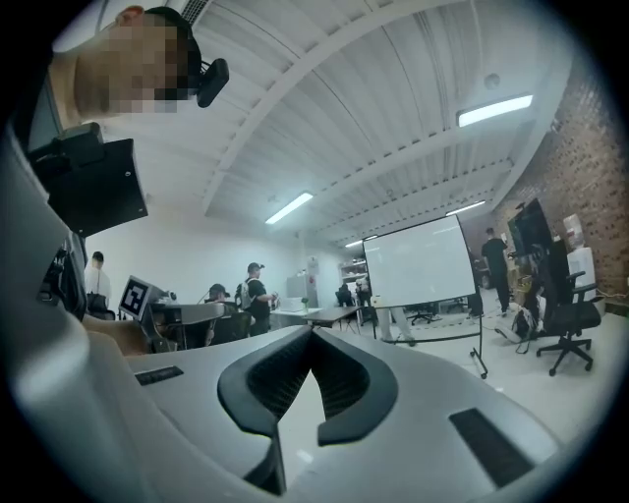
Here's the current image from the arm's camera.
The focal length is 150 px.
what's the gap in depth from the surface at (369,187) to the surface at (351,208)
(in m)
1.12 m
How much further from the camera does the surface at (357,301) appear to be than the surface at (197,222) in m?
1.96 m
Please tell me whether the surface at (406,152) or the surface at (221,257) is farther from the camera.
The surface at (221,257)
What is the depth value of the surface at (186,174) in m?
2.48 m
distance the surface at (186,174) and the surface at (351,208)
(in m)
4.74 m
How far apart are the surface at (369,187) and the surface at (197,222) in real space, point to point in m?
4.83 m
